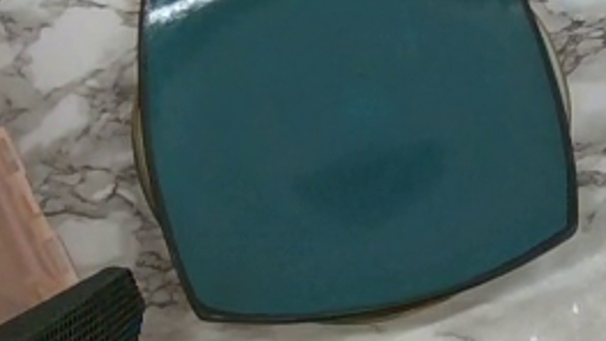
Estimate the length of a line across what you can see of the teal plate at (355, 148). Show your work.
Real size ~ 18.9 cm
Opposite edges: (144, 163), (554, 77)
Size in the image = sqrt((554 - 144)**2 + (163 - 77)**2) = 419 px
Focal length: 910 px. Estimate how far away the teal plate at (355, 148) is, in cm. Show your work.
Distance = focal length * real size / size in the image = 910 * 18.9 / 419 = 41.0 cm
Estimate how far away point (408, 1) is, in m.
0.427
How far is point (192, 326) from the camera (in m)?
0.411
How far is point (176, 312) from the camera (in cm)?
41.3
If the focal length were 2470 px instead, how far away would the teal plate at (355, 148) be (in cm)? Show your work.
Distance = focal length * real size / size in the image = 2470 * 18.9 / 419 = 111.4 cm
